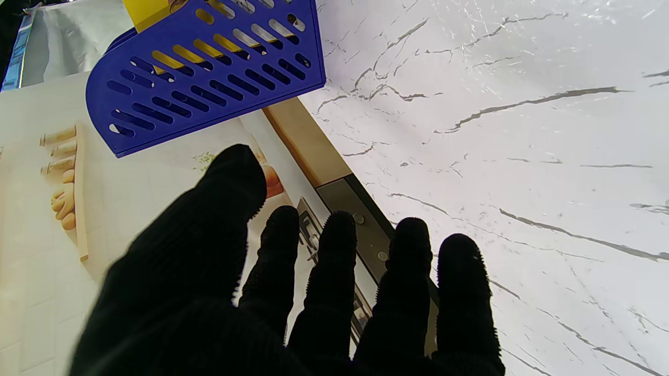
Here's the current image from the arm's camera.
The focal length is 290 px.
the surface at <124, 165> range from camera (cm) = 72
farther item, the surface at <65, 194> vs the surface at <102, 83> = surface at <65, 194>
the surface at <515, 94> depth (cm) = 18
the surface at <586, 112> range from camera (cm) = 15
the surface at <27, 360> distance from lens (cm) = 45
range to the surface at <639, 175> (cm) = 14
